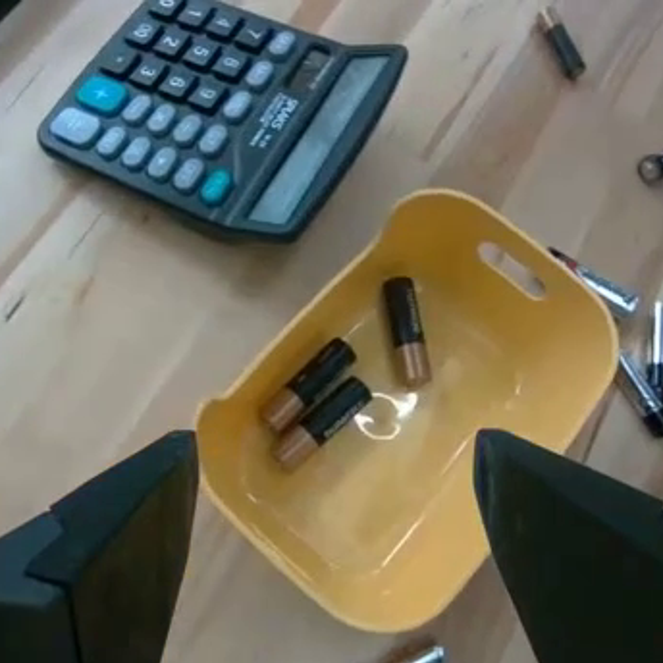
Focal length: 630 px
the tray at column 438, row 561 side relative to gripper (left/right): right
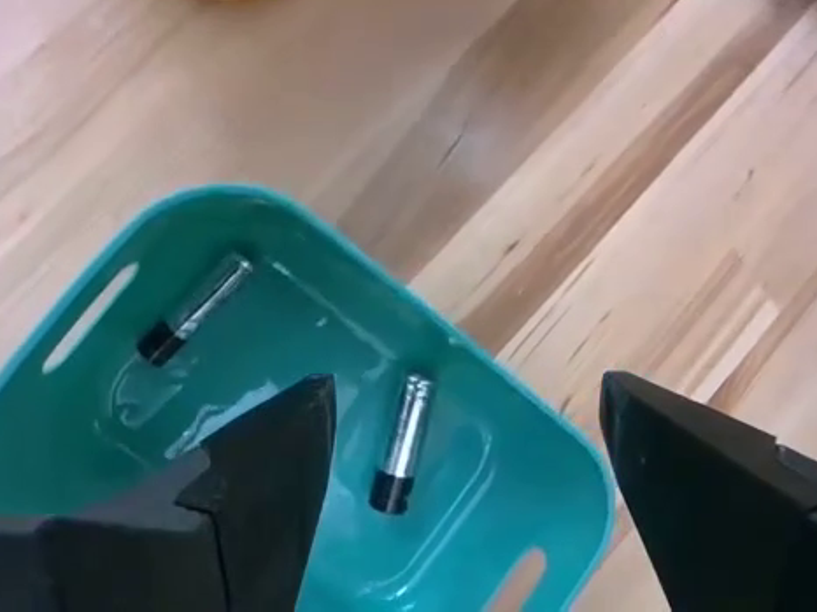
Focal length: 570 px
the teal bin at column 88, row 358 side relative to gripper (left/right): left
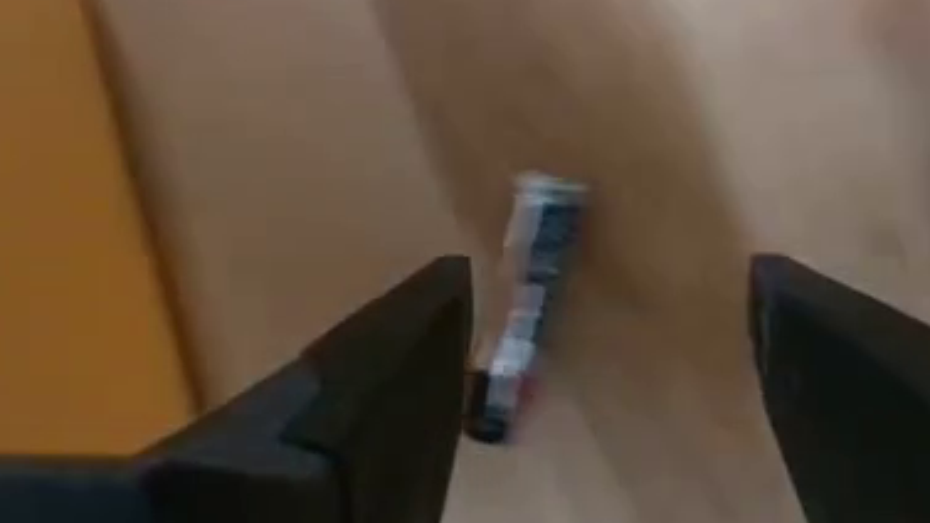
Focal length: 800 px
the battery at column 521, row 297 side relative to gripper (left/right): left
